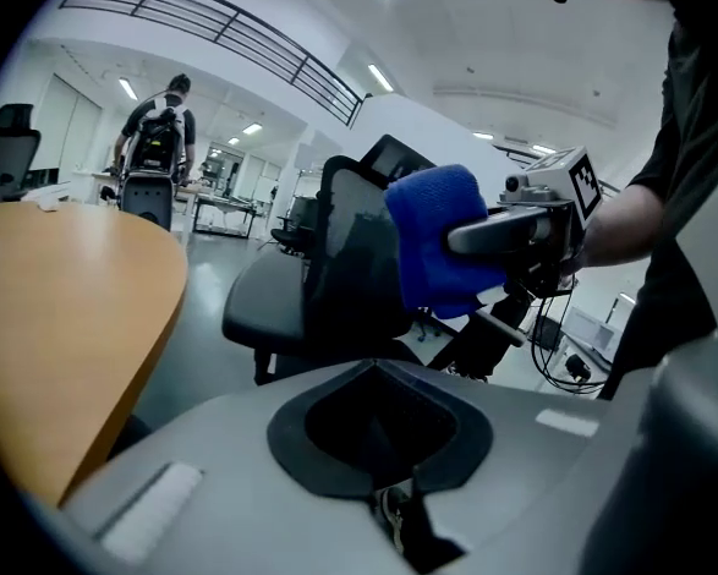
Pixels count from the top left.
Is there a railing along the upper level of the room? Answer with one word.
Yes

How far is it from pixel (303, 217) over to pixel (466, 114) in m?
around 7.01 meters

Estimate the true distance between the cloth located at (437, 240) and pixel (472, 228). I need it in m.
around 0.03 meters

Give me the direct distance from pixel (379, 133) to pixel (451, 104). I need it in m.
around 4.61 meters

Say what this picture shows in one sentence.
A wide-angle view of a bright office shows someone on the right with a hand-held device next to a blue cloth, with a black office chair and a wooden table nearby.

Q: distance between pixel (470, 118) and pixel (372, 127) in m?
around 4.89 meters

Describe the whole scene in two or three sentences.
You are in a bright, white-walled indoor space with a wooden table on the left and a black office chair in the middle. On the right, a person in dark clothes has a gripper-like device with a black-and-white marker, and a blue cloth is at its front. In the background, another person wearing a backpack-like pack faces away, near desks and under ceiling lights.

